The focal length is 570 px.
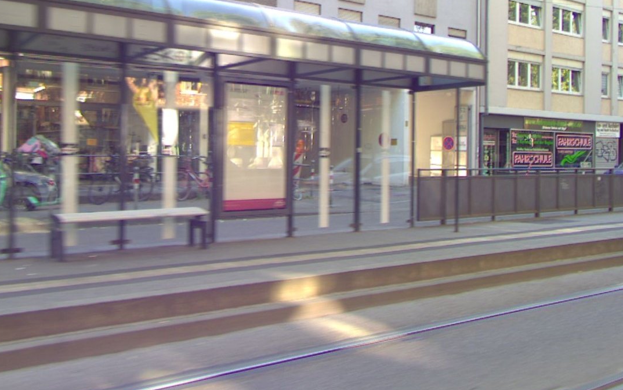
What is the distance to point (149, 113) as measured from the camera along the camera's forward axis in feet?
52.5

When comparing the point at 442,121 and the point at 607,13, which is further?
the point at 607,13

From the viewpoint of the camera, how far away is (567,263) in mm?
7964

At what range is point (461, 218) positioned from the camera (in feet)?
36.1

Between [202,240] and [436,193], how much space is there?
4992mm

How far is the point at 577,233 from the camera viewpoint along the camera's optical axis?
8897 millimetres

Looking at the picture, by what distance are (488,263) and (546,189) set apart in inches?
238

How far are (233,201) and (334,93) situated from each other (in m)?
18.8

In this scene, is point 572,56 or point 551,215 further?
point 572,56

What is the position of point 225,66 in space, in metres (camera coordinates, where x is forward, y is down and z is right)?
(7.60, -1.67, -1.16)

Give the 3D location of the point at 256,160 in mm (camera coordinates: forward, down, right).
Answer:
(8025, -469, -780)

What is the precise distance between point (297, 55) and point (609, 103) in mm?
30815

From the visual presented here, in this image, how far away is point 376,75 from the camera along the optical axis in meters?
8.73

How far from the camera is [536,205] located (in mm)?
12618

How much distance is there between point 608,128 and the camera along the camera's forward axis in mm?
33414

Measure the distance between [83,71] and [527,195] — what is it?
40.6 feet

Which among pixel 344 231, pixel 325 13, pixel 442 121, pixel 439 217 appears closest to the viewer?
pixel 325 13

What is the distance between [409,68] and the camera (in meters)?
7.95

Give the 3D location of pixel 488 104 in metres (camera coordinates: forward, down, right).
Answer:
(26.23, -3.84, 7.59)

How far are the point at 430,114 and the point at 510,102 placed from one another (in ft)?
11.5

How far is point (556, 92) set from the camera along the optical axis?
29877 millimetres

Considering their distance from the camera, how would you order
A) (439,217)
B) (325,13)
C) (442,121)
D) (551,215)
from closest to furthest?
(325,13) < (439,217) < (551,215) < (442,121)

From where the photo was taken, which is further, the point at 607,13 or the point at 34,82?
the point at 607,13
